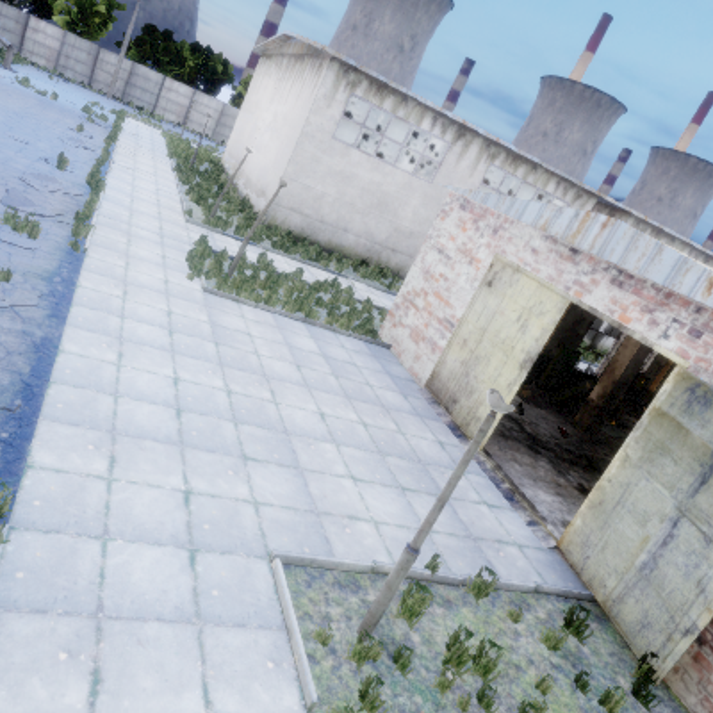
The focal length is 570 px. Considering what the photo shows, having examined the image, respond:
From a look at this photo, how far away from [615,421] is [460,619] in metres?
15.2

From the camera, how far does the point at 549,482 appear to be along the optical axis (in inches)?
535

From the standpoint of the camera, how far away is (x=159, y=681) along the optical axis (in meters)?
5.32

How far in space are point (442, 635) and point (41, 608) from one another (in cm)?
475

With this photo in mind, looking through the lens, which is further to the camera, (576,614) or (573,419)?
(573,419)

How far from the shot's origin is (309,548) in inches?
310

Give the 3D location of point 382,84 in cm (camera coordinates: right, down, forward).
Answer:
(111, -1195, 2410)

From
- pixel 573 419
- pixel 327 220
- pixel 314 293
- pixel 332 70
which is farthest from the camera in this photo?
pixel 327 220

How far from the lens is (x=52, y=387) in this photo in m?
8.25

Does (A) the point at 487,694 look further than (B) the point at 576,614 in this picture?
No

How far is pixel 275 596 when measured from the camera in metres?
6.86

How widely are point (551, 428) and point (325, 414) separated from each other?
8545mm

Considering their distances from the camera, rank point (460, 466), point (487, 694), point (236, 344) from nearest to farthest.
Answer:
point (460, 466) < point (487, 694) < point (236, 344)

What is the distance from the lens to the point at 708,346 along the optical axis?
9499mm

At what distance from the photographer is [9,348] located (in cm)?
860

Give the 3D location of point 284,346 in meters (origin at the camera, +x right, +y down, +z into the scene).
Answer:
(-1.79, -0.29, 13.87)

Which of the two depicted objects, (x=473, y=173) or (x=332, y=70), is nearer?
(x=332, y=70)

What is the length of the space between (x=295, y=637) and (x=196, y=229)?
54.9 feet

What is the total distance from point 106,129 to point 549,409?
28617 millimetres

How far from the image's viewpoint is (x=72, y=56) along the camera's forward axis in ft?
151

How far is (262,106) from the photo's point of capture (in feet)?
104

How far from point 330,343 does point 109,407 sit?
308 inches

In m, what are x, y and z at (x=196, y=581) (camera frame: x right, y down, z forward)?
(-1.79, 2.48, 6.49)
